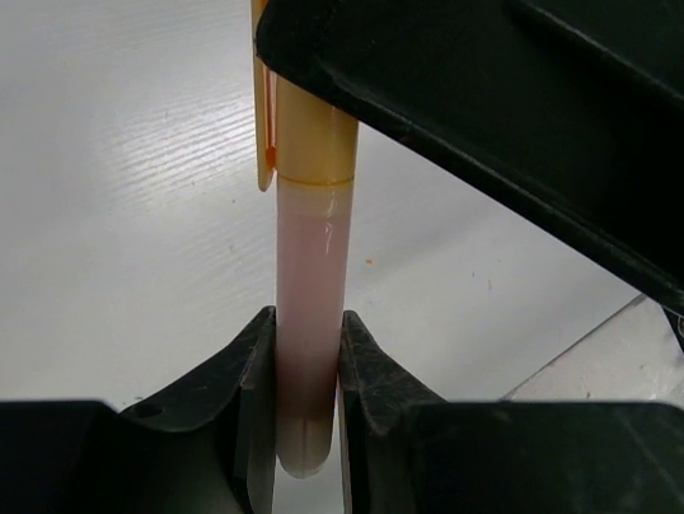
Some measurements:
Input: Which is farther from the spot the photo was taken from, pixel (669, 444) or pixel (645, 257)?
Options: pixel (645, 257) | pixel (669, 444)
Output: pixel (645, 257)
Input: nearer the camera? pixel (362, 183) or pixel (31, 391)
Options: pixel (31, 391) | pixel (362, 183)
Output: pixel (31, 391)
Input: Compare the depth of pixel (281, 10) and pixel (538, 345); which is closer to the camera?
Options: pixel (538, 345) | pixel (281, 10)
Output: pixel (281, 10)
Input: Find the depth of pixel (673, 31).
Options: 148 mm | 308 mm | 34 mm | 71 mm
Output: 71 mm
